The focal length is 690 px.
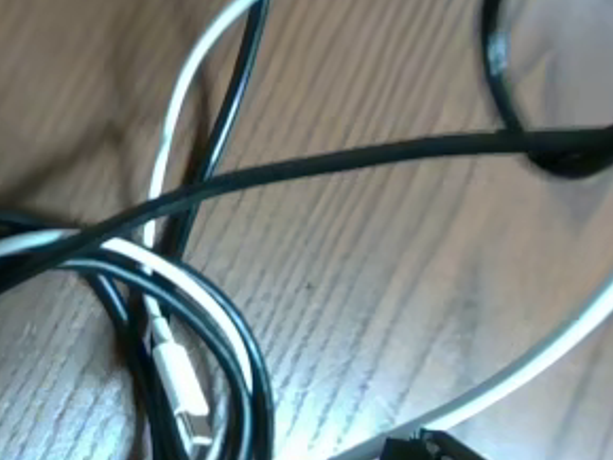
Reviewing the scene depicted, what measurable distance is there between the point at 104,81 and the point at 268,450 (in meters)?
0.106

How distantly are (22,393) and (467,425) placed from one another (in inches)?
5.47

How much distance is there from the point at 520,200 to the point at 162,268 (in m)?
0.135

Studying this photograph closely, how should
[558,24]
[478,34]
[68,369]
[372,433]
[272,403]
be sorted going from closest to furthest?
[68,369] < [272,403] < [372,433] < [478,34] < [558,24]

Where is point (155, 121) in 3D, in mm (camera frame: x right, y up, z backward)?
(-40, 29, -178)

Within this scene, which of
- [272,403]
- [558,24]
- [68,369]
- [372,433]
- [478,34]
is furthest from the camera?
[558,24]

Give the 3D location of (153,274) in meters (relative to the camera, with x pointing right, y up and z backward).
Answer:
(-0.038, -0.011, -0.168)

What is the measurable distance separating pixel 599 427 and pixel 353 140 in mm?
137

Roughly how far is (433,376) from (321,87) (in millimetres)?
94

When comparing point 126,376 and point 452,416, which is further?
point 452,416

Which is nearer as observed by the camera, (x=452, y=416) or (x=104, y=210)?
(x=104, y=210)

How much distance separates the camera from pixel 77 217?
16.4cm

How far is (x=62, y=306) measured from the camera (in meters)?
0.160

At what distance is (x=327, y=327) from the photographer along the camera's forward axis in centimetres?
20.2

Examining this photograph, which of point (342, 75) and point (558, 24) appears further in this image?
point (558, 24)

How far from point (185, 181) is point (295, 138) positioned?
37 mm

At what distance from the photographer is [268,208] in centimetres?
19.4

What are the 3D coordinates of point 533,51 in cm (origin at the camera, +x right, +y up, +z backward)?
(7.7, 6.2, -25.8)

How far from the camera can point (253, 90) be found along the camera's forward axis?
0.638 feet

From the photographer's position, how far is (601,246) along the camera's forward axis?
0.269m

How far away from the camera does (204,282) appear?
17.6 centimetres

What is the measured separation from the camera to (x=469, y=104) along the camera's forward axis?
0.240 meters

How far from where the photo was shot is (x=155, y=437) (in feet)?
0.544
